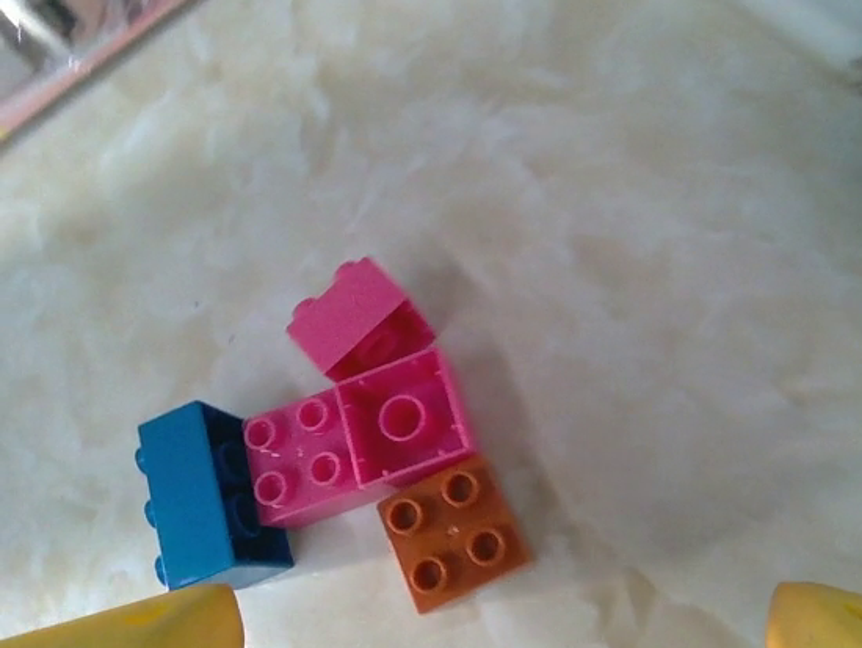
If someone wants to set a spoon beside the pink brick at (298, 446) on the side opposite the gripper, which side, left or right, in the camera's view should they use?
Left

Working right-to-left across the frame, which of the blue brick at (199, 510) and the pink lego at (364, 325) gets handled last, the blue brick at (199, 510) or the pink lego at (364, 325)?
The blue brick

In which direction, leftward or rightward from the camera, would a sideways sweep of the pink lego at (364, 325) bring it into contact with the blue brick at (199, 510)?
Leftward

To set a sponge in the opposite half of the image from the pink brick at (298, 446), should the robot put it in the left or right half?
Right

